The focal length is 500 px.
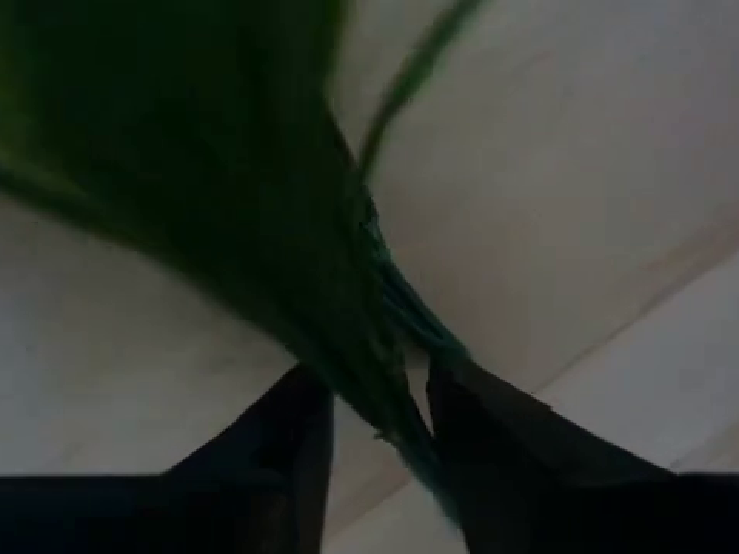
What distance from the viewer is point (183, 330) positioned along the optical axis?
100 mm

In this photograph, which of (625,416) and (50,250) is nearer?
(50,250)

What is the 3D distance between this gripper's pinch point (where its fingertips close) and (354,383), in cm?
0.7

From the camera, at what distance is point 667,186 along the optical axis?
4.62 inches

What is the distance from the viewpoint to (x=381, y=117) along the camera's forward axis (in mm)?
97

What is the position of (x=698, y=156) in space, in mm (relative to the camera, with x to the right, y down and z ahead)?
(74, -27, 117)

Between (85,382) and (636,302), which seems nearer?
(85,382)

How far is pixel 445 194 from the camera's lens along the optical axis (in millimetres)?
106

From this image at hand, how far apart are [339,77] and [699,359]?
11.7 cm

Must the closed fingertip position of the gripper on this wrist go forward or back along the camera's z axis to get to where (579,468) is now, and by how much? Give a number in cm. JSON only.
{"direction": "back", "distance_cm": 5.1}

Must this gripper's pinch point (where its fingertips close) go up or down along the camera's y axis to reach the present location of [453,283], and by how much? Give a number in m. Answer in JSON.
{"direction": "up", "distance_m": 0.019}

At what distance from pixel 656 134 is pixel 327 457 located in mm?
98

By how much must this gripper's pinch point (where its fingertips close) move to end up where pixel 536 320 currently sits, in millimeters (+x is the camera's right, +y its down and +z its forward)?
(36, -10, 10)

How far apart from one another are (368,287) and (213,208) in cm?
3.5

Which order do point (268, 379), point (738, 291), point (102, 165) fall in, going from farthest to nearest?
point (738, 291)
point (268, 379)
point (102, 165)

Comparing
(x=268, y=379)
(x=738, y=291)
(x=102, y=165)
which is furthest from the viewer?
(x=738, y=291)

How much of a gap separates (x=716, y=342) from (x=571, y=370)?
41 mm

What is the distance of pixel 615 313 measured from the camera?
0.408 ft

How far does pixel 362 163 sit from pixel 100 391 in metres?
0.07

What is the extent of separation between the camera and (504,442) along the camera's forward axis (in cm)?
6.6

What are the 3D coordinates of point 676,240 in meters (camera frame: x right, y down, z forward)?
(0.072, -0.009, 0.122)

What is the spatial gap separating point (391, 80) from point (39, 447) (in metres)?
0.11

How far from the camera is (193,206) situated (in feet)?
0.30

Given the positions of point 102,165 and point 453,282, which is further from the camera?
point 453,282

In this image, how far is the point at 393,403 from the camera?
0.11 m

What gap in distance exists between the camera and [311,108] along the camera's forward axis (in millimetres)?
93

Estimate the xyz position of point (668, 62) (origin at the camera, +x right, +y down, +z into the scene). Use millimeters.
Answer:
(63, -45, 108)
